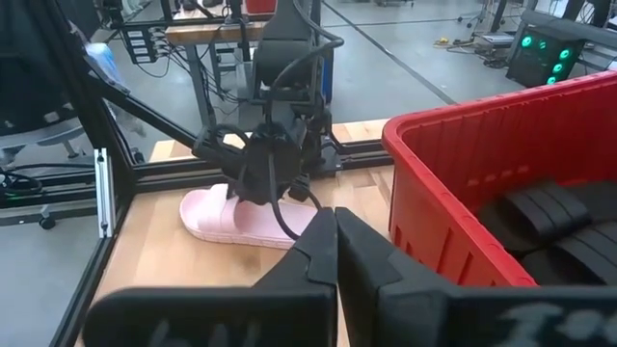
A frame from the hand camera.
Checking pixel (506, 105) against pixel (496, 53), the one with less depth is pixel (506, 105).
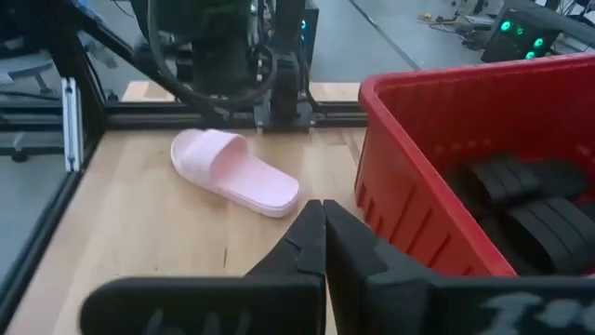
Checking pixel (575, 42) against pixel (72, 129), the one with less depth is pixel (72, 129).
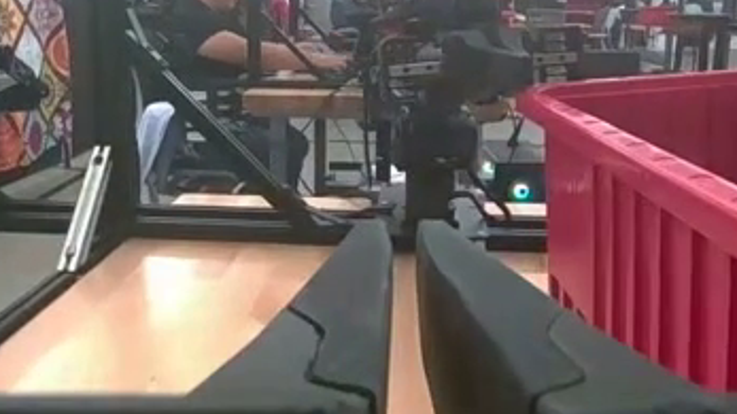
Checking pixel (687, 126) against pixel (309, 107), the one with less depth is pixel (687, 126).
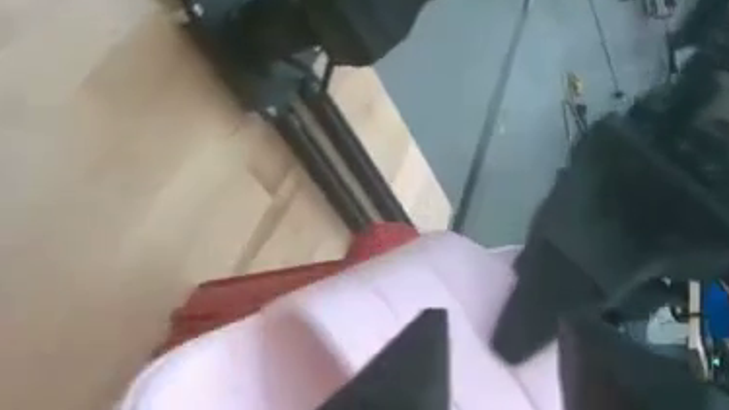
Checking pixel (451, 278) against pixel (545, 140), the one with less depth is pixel (451, 278).
